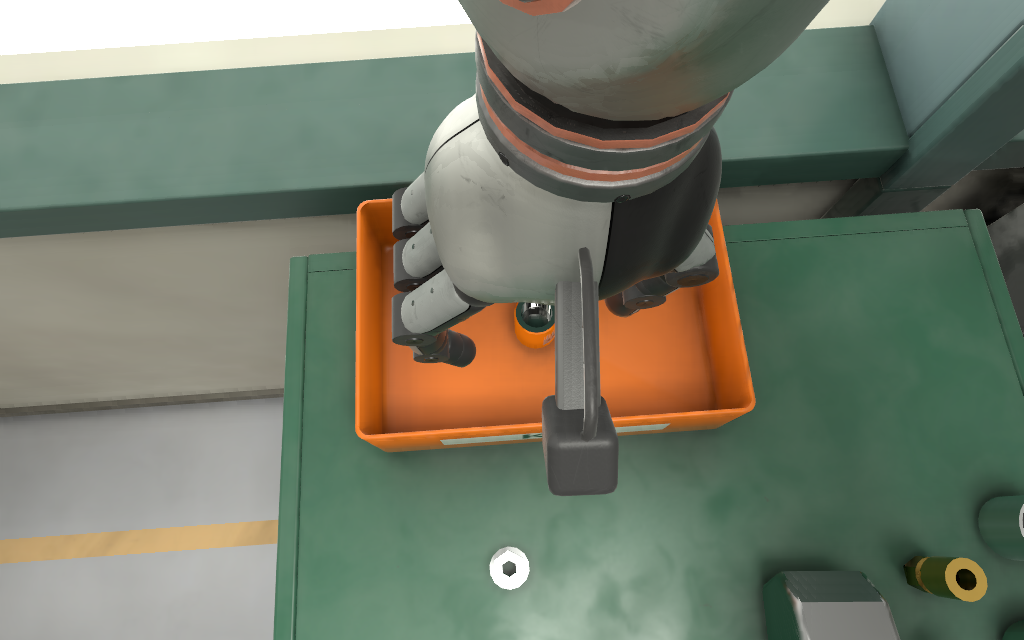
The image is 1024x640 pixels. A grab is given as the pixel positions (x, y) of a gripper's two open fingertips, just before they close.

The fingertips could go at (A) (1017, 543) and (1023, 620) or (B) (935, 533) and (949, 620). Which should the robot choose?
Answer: B

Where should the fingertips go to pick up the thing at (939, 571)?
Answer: [[930, 538], [936, 615]]

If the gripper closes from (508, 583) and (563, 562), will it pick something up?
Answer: No

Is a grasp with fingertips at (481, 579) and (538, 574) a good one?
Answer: Yes

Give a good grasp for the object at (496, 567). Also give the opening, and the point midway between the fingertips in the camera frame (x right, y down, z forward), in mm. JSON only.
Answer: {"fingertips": [[476, 557], [540, 580]], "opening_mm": 44, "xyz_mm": [-2, 163, 413]}

